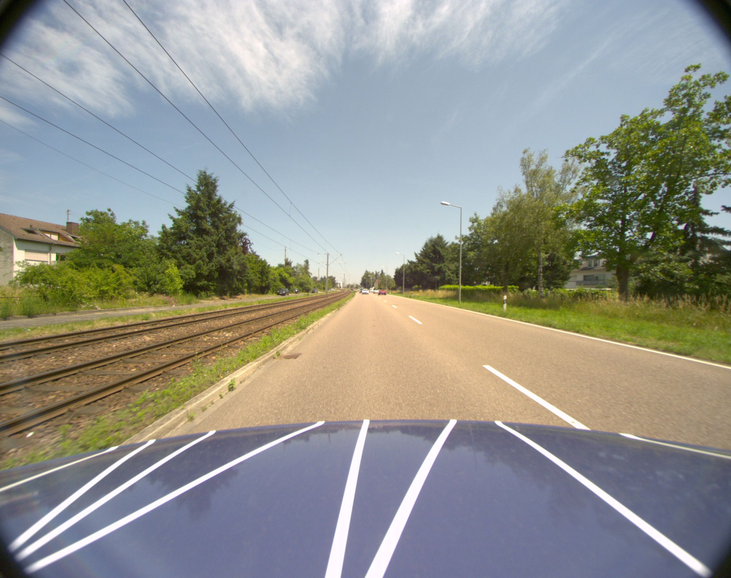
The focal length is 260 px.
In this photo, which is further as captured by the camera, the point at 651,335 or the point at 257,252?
the point at 257,252

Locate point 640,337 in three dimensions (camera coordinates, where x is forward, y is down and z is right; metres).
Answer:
(7.47, 1.32, 7.97)

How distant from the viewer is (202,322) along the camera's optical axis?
1245 centimetres

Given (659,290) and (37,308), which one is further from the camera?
(659,290)

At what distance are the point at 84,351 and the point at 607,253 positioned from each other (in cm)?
2239

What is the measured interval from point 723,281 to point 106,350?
2611cm

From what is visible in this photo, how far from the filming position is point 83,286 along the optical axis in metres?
14.9

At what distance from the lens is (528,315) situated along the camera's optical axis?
503 inches

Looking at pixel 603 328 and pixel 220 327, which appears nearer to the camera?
pixel 603 328

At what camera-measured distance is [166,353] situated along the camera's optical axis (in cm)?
667

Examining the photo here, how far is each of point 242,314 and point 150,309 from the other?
9.96 meters

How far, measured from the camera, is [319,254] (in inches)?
1669

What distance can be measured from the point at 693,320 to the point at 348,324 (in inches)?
483

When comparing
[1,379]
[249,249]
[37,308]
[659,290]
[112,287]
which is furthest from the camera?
[249,249]

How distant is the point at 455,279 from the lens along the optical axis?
197ft

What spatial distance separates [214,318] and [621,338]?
17.0 meters

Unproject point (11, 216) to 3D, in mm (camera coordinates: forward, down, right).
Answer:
(33604, -9834, -46500)

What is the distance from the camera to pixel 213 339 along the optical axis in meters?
8.46

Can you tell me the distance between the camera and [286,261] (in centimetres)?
6288

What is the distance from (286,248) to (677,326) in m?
63.1

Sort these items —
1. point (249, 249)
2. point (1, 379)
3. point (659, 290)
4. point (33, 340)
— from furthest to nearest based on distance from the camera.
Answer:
point (249, 249) > point (659, 290) > point (33, 340) > point (1, 379)

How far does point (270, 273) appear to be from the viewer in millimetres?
48716

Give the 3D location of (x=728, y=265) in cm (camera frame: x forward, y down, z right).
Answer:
(1451, -148, 2045)
